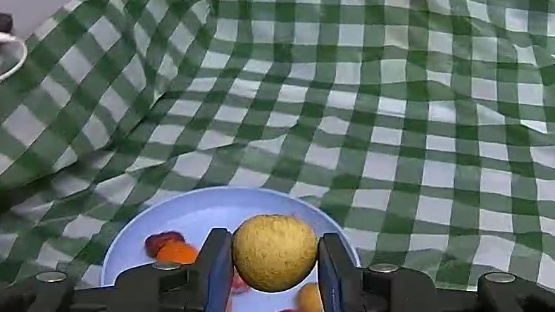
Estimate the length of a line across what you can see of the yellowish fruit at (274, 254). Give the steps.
Real span ≈ 2.1 cm
Edges: (274, 215), (274, 291)
Span in the image = 291 - 215 = 76 px
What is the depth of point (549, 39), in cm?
63.6
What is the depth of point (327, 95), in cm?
64.7
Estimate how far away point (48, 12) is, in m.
0.52
